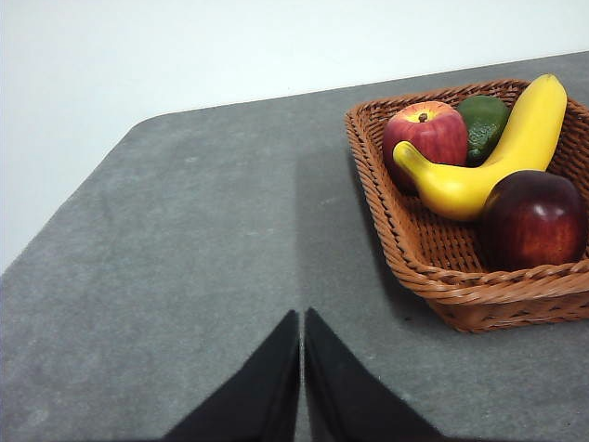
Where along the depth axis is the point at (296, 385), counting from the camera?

around 109 mm

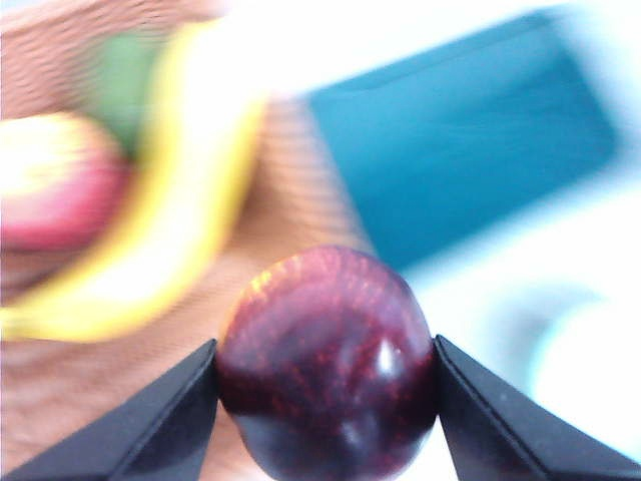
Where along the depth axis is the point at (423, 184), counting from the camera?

around 329 mm

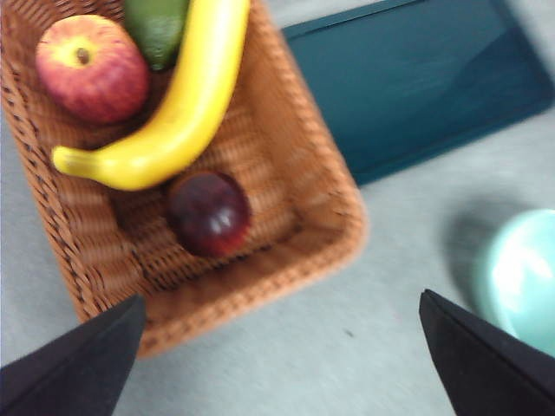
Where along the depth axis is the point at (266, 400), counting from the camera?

around 298 mm

